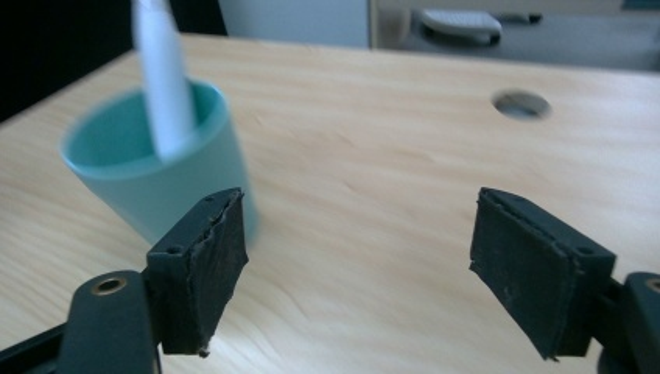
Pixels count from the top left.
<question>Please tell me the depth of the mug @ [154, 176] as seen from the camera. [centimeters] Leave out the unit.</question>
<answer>16.7</answer>
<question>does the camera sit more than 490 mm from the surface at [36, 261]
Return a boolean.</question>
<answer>False</answer>
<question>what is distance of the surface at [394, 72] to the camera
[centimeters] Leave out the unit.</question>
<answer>38.9</answer>
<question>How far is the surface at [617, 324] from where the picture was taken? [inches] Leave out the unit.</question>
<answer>2.5</answer>
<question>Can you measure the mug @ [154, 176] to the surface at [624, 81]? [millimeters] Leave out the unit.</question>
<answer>420</answer>
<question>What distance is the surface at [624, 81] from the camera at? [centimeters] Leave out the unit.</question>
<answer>32.7</answer>
